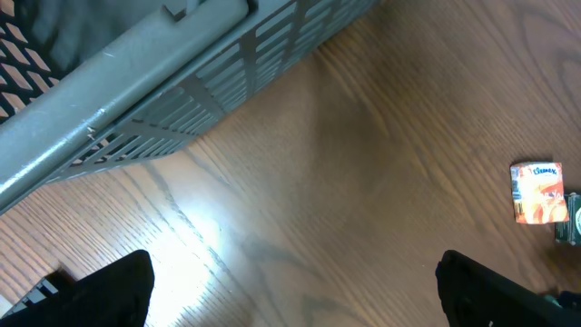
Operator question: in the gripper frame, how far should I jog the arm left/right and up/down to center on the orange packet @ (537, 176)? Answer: 29.8 centimetres to the right, 9.7 centimetres down.
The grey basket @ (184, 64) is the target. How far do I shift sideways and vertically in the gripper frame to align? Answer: 4.3 centimetres to the left, 5.6 centimetres up.
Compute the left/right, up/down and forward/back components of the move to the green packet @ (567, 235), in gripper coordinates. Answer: 35.0 centimetres to the right, 17.2 centimetres down, 22.4 centimetres forward.
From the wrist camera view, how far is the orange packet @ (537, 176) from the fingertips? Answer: 39.7 centimetres.
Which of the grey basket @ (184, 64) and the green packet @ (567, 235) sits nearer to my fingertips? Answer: The grey basket.
